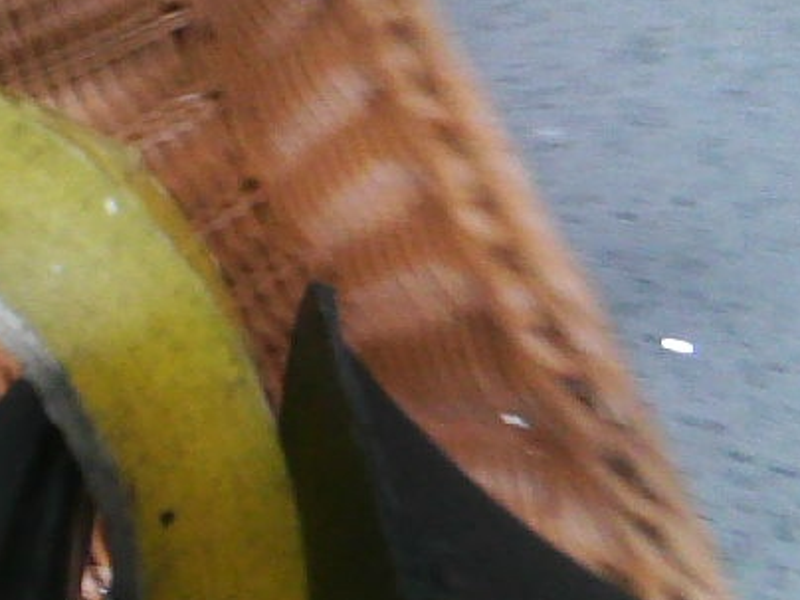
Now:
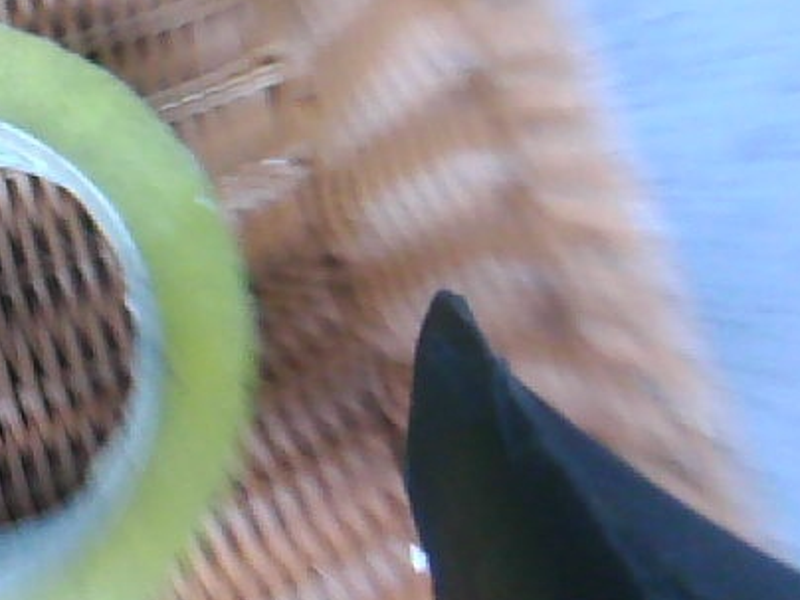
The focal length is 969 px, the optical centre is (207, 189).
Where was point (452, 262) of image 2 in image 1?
[334, 169]
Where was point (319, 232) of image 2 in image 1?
[236, 158]
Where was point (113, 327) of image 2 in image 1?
hidden
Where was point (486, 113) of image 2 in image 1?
[337, 34]
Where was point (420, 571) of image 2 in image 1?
hidden
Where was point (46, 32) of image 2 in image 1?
out of view
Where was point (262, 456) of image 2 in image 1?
hidden
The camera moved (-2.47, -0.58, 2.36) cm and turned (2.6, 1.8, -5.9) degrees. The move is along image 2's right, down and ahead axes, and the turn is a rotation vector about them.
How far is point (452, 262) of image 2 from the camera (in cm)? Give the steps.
Match in image 1: (334, 169)
Lens distortion: small
With the camera's turn undone = (334, 169) rotated by (-2.6, -1.8, 5.9) degrees = (302, 224)
Parallax in x = 302 − 452 = -150 px
Pixels from centre = 302 − 207 = 95 px
Depth = (focal length × move right − pixels from centre × move ahead) / parallax = (969 × (-2.47) − 95 × 2.36) / (-150) = (-2393.43 − 224.2) / (-150) = -2617.63 / (-150) = 17.5 cm
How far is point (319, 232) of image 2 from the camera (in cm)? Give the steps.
Match in image 1: (236, 158)
Lens distortion: small
With the camera's turn undone = (236, 158) rotated by (-2.6, -1.8, 5.9) degrees = (206, 203)
Parallax in x = 206 − 319 = -113 px
Pixels from centre = 206 − 207 = -1 px
Depth = (focal length × move right − pixels from centre × move ahead) / parallax = (969 × (-2.47) − (-1) × 2.36) / (-113) = (-2393.43 − (-2.36)) / (-113) = -2391.07 / (-113) = 21.2 cm
